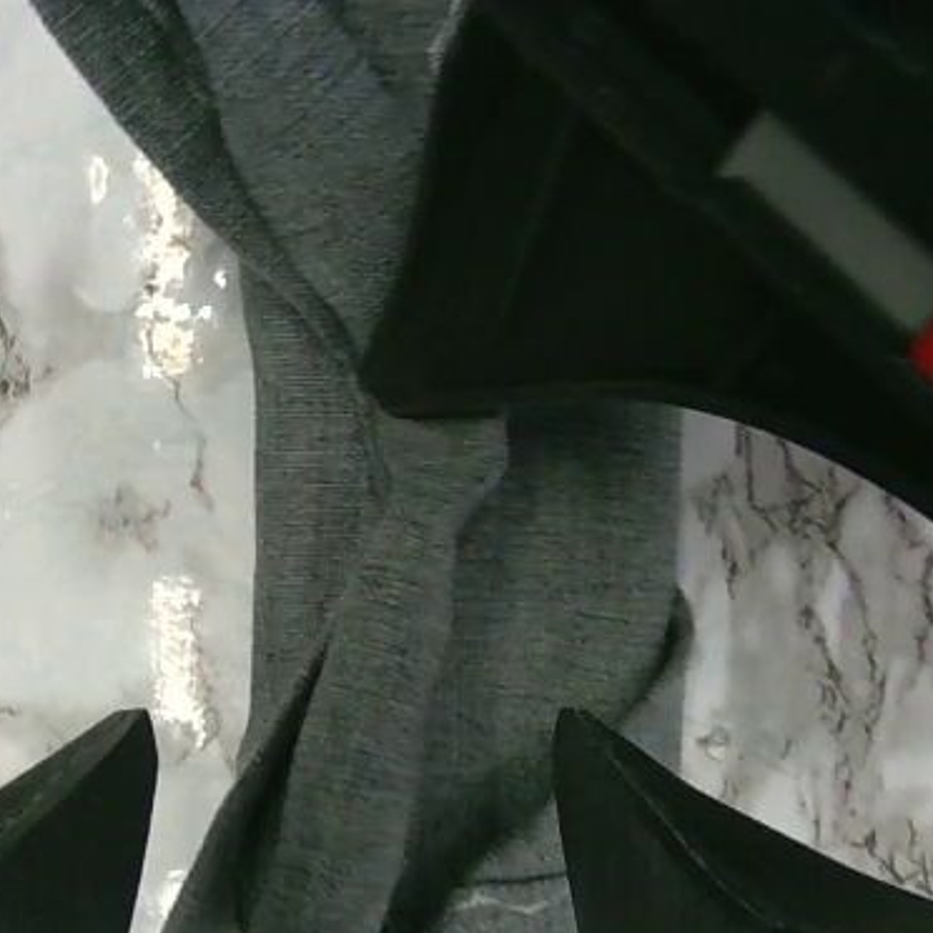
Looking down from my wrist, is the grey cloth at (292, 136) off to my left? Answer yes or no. Yes.
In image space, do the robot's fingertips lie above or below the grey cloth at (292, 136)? Below.
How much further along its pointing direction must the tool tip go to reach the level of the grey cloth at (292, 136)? Approximately 4 inches.
